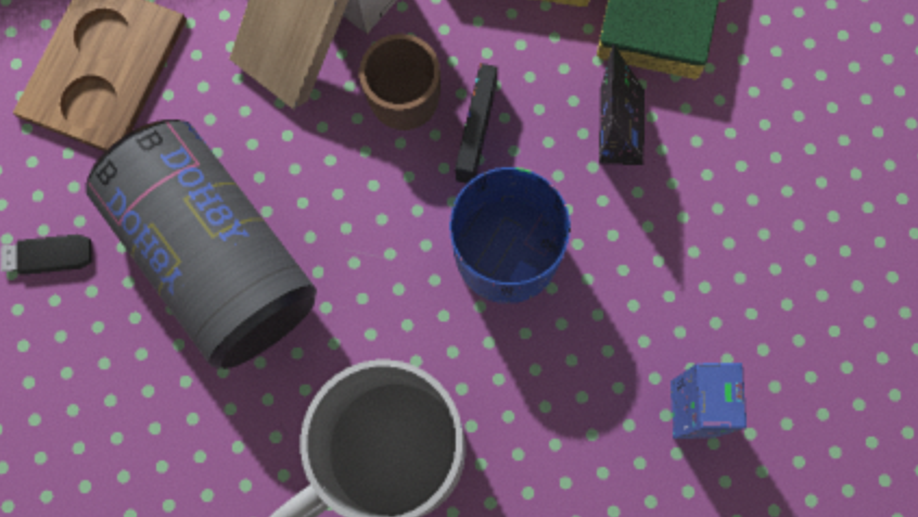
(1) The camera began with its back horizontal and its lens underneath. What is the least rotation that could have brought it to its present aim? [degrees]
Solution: 12
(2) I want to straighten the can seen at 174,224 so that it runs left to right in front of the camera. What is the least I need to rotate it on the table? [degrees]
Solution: 52
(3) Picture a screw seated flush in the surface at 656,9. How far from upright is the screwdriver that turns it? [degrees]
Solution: 0
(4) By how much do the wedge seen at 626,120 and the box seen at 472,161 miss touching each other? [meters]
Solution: 0.059
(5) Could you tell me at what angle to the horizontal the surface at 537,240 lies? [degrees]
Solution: 0
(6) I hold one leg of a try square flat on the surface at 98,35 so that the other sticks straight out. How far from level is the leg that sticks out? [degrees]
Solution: 90
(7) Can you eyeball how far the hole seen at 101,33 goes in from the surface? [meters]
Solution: 0.006
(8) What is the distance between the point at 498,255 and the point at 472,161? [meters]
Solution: 0.054
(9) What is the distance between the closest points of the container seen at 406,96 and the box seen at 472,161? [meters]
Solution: 0.018
